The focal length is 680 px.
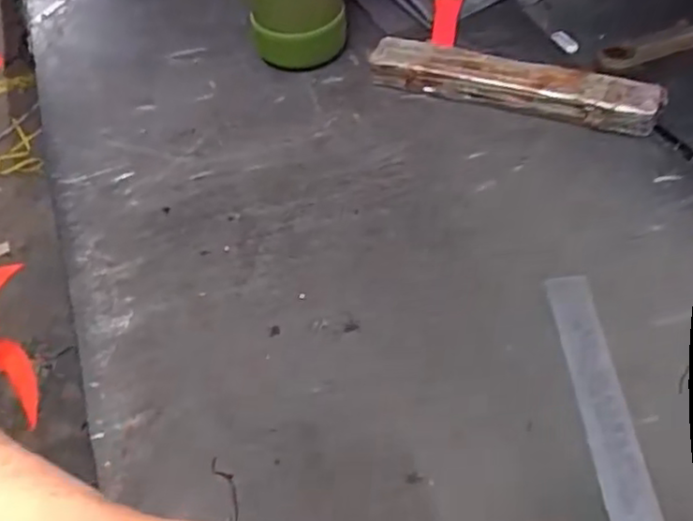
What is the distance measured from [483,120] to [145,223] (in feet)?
1.03

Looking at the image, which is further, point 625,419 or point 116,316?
point 116,316

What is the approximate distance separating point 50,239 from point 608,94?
1.50 m

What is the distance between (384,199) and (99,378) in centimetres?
26.2

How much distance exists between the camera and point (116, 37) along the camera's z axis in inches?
29.91

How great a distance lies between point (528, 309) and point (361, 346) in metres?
0.12

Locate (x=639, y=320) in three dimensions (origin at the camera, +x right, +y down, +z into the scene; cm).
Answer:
(20.8, 4.2, 48.1)

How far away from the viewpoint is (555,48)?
2.316ft

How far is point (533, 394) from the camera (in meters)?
0.45

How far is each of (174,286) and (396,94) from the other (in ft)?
0.94

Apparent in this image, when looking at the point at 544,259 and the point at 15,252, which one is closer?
the point at 544,259

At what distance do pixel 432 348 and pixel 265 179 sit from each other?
0.22m

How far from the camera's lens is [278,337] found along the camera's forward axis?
48.8cm

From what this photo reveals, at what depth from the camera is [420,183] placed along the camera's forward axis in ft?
1.89

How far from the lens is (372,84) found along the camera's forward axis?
2.159 feet

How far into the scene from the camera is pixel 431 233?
1.761ft

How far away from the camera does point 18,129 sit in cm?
205.7

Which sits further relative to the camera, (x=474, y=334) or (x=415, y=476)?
(x=474, y=334)

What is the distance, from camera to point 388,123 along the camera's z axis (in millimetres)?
626

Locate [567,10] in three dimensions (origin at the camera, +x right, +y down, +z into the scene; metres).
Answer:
(0.243, -0.274, 0.742)

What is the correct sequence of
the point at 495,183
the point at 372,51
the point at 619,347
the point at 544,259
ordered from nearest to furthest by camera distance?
the point at 619,347 < the point at 544,259 < the point at 495,183 < the point at 372,51

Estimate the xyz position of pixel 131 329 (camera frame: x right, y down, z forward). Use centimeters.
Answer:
(-15.8, 5.1, 49.8)

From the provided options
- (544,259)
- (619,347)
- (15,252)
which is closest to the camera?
(619,347)
